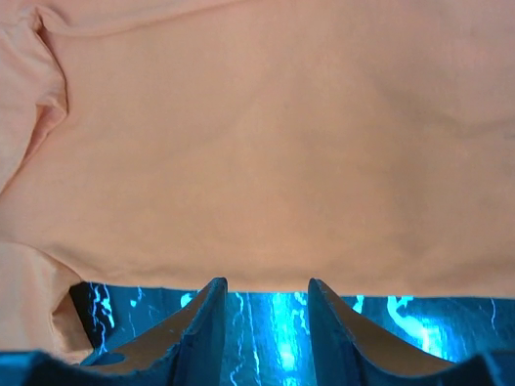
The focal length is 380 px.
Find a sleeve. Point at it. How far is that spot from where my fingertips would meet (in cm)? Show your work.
Where the fingertips would meet: at (266, 288), depth ≈ 14.9 cm
Sleeve: at (9, 80), depth ≈ 34.8 cm
Forward = object depth - fingertip depth = 34.8 - 14.9 = 19.9 cm
Right of the fingertips ≈ -23.9 cm
Down from the fingertips ≈ -16.5 cm
Total distance = √(forward² + right² + down²) = √(19.9² + (-23.9)² + (-16.5)²) = 35.2 cm
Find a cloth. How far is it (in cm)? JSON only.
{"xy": [374, 147], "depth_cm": 25.5}
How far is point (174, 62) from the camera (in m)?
0.293
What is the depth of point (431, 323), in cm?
26.1
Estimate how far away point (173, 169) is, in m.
0.307
